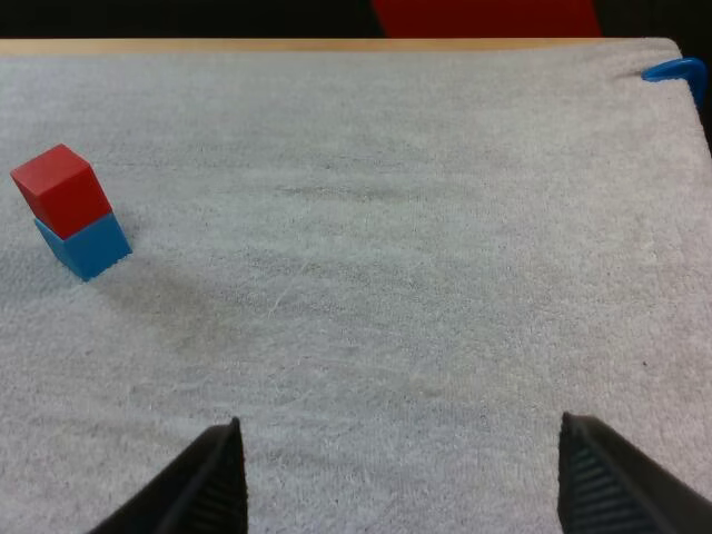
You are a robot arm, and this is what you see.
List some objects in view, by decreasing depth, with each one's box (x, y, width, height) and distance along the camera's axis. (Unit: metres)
- blue plastic clamp: [642, 58, 66, 51], 0.604 m
- blue cube: [34, 214, 97, 67], 0.476 m
- gray cloth: [0, 40, 712, 494], 0.461 m
- red cube: [10, 145, 101, 94], 0.442 m

